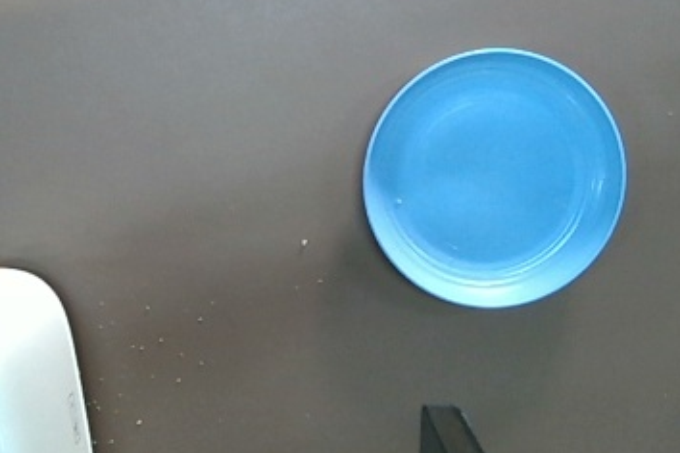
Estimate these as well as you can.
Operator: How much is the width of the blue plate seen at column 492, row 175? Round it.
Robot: about 0.20 m
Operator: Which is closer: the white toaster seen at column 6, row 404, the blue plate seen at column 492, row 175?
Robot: the white toaster
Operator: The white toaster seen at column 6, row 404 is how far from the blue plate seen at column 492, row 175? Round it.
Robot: about 0.38 m
